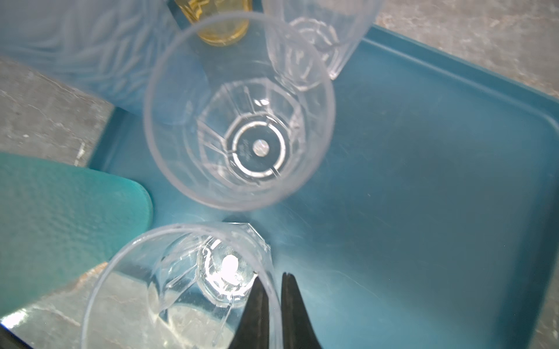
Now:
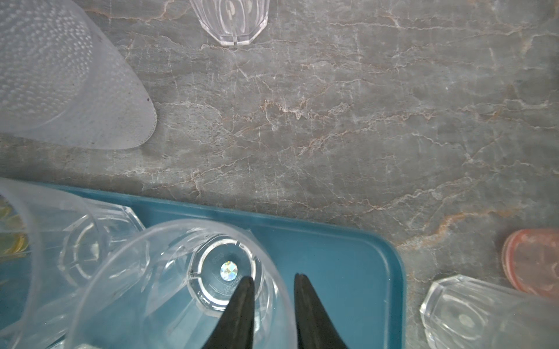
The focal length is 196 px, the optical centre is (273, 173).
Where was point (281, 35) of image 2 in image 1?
out of view
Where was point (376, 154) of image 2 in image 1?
out of view
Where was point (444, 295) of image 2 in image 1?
out of view
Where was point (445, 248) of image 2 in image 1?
out of view
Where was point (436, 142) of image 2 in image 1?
out of view
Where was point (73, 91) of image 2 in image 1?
out of view
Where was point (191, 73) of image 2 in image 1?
out of view
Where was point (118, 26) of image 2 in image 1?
out of view
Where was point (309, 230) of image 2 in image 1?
[490, 90]
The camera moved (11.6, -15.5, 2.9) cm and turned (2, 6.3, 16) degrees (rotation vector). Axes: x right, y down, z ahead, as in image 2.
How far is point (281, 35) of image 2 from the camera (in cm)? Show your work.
Match in image 1: out of view, so can't triangulate
Depth by eye ~ 19.2 cm
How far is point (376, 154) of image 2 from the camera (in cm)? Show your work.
Match in image 1: out of view, so can't triangulate
Depth by eye ~ 18.1 cm
